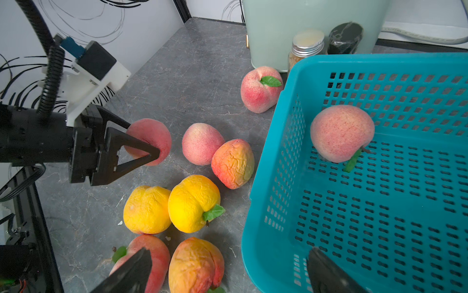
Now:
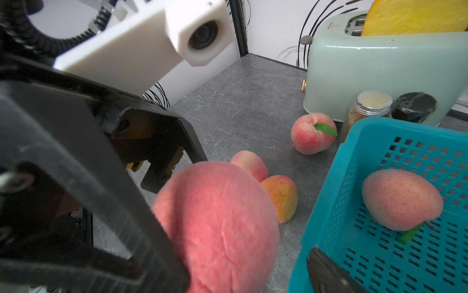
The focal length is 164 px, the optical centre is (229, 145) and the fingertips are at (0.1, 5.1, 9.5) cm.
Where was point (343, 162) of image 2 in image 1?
[283, 109]
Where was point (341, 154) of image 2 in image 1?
[281, 102]
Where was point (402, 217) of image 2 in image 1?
[343, 148]
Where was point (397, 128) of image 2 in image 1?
[331, 63]
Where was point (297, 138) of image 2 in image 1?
[246, 98]
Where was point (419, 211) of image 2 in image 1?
[355, 139]
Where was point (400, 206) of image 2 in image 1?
[339, 139]
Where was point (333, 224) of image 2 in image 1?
[283, 172]
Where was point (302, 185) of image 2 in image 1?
[259, 144]
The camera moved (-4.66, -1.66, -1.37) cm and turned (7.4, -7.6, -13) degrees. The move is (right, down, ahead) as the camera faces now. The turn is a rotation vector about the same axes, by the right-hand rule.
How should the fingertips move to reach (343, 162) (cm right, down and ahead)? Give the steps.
Match in image 1: (283, 109)
Lens distortion: small
Corrected for the turn = (283, 109) rotated by (-7.4, 7.6, 13) degrees = (312, 145)
Shift in x = 312 - 343 = -31 px
Pixels from centre = 312 - 229 = 83 px
Depth = (focal length * move right - pixels from centre * move ahead) / shift = (164 * (-4.66) - 83 * (-1.37)) / (-31) = (-764.24 - (-113.71)) / (-31) = -650.53 / (-31) = 21.0 cm
Right of the camera: about 14.7 cm
Down from the camera: about 2.0 cm
Offset = (right, down, depth) - fingertips = (14.7, 2.0, 21.0) - (0.1, 5.1, 9.5) = (14.6, -3.1, 11.5) cm
If I closed now, would that point be between the fingertips? no
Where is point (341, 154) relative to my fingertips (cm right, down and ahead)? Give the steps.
Match in image 1: (281, 102)
Lens distortion: small
Corrected for the turn = (281, 102) rotated by (-7.4, 7.6, 13) degrees = (311, 138)
Shift in x = 311 - 341 = -30 px
Pixels from centre = 311 - 229 = 82 px
Depth = (focal length * move right - pixels from centre * move ahead) / shift = (164 * (-4.66) - 82 * (-1.37)) / (-30) = (-764.24 - (-112.34)) / (-30) = -651.9 / (-30) = 21.7 cm
Right of the camera = (x - centre x) * depth / focal length = (341 - 229) * 21.7 / 164 = 14.8 cm
Down from the camera = (y - centre y) * depth / focal length = (154 - 145) * 21.7 / 164 = 1.2 cm
Offset = (right, down, depth) - fingertips = (14.8, 1.2, 21.7) - (0.1, 5.1, 9.5) = (14.7, -3.9, 12.2) cm
If I closed now, would that point be between the fingertips? no
